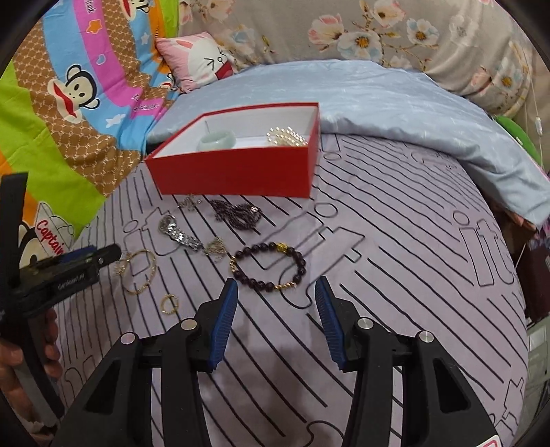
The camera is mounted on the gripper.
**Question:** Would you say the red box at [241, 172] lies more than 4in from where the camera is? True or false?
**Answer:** True

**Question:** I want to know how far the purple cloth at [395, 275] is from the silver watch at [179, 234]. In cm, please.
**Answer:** 22.6cm

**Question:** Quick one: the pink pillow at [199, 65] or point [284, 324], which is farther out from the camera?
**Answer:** The pink pillow at [199, 65]

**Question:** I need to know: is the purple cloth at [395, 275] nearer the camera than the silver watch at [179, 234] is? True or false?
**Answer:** True

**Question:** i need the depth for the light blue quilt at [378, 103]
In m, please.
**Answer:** 0.382m

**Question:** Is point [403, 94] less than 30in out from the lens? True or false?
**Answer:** True

